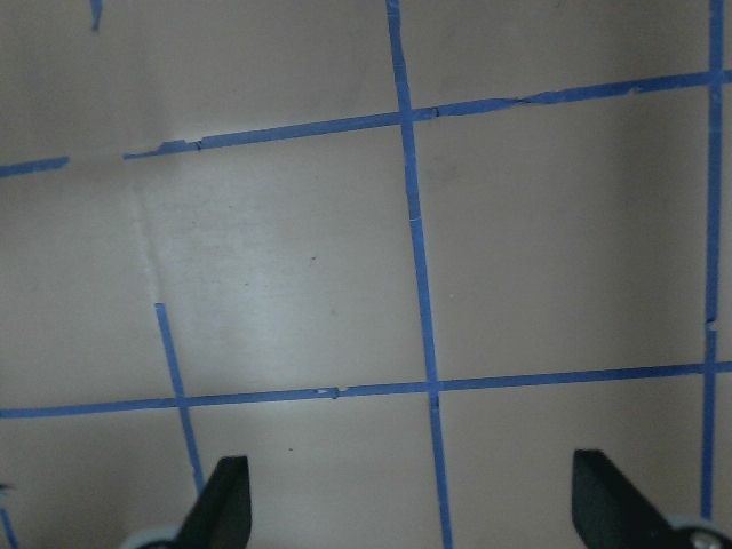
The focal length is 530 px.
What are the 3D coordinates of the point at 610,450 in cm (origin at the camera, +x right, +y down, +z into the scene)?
(22.3, 16.0, 48.6)

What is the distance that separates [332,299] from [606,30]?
0.305 meters

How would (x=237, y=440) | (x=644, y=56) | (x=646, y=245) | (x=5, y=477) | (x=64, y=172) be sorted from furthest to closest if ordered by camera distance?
(x=5, y=477) → (x=237, y=440) → (x=64, y=172) → (x=646, y=245) → (x=644, y=56)

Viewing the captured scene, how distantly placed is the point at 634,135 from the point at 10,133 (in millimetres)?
528

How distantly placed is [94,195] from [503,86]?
36.4 centimetres

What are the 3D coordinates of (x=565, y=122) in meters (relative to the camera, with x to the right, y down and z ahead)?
(0.156, -0.121, 0.418)

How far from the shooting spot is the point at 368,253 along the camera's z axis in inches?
18.19

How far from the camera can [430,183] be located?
0.441 meters

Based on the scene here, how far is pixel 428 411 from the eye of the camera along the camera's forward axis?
0.495 m

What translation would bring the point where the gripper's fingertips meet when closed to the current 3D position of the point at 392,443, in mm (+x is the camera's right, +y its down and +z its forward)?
(12, 102, 347)

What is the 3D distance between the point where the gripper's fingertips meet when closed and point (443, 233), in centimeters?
31.0

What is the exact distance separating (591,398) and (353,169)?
0.292 metres

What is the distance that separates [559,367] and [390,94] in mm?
277

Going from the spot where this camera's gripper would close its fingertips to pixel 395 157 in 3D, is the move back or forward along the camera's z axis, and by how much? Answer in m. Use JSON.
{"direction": "forward", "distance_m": 0.278}

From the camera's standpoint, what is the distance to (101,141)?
0.462 meters

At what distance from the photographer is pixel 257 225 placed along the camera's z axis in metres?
0.466

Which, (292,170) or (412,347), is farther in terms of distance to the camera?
(412,347)

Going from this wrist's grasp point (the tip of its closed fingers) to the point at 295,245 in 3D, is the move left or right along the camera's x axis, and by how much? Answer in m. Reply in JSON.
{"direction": "left", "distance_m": 0.075}

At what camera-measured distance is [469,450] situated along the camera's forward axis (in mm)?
501

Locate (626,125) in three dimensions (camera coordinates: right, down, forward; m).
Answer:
(0.202, -0.118, 0.414)

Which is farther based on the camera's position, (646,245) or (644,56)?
(646,245)

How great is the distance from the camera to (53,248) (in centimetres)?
49.3

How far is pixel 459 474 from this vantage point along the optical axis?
509mm

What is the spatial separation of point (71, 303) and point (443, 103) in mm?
388

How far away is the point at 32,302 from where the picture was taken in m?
0.509

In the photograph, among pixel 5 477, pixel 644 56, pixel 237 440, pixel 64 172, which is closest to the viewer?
pixel 644 56

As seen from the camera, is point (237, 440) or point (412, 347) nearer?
point (412, 347)
